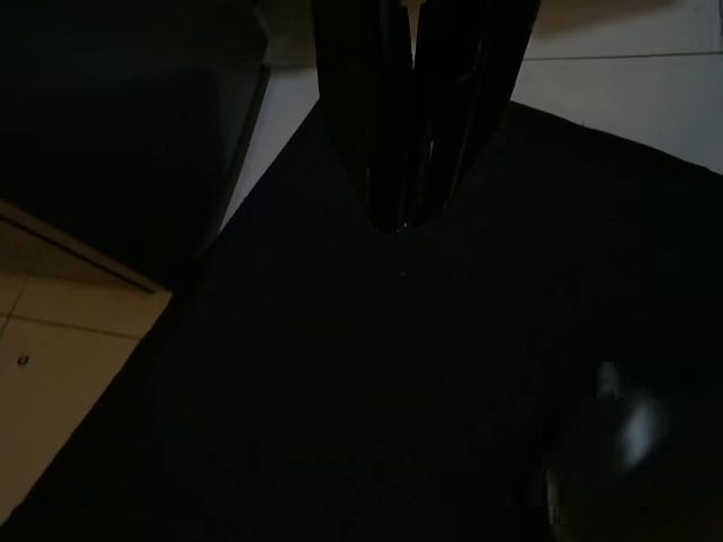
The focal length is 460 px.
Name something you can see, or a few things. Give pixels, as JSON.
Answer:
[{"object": "dark slab", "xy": [113, 101]}]

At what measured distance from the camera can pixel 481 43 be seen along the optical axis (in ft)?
0.21

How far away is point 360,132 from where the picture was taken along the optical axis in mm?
77

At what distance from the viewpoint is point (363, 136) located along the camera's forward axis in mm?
77

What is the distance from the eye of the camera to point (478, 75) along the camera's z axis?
6.8 cm

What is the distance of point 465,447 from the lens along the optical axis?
296 mm

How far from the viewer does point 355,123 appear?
76mm
